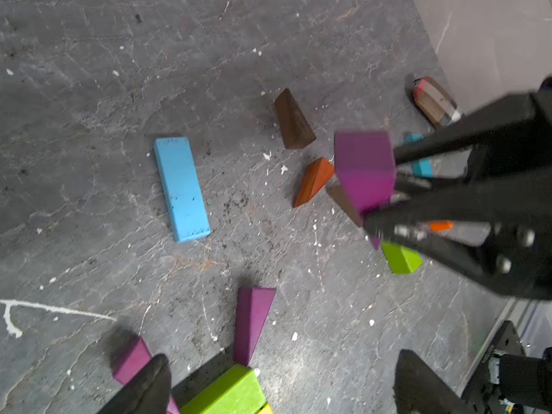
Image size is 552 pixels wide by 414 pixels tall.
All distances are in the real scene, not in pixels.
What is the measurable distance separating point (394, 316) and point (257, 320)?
0.213 m

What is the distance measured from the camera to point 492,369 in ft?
1.425

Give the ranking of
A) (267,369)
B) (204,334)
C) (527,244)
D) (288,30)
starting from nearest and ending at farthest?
(527,244) < (204,334) < (267,369) < (288,30)

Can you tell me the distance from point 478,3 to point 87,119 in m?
0.731

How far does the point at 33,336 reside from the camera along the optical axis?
198 mm

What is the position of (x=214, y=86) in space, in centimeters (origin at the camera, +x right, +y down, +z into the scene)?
(-6.6, -12.0, 31.3)

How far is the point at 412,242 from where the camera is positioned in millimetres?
140

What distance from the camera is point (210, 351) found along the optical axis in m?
0.251

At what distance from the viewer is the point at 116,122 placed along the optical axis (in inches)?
10.04

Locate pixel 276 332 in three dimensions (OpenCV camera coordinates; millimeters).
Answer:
(1, 115, 285)

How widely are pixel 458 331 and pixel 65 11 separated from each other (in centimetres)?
59.4

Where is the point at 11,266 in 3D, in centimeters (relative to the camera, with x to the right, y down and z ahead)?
(-17.7, 3.7, 20.0)

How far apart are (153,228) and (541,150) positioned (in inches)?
10.01

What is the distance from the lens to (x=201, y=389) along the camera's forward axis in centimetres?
24.1

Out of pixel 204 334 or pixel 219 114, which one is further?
pixel 219 114

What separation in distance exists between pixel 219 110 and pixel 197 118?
0.027m

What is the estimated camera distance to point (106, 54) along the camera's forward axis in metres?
0.263

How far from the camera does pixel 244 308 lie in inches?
10.03

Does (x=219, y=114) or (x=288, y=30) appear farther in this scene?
(x=288, y=30)

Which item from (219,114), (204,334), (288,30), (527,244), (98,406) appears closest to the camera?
(527,244)

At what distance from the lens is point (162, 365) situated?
0.087 meters

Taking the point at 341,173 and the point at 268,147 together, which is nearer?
the point at 341,173

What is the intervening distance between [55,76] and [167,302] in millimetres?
193
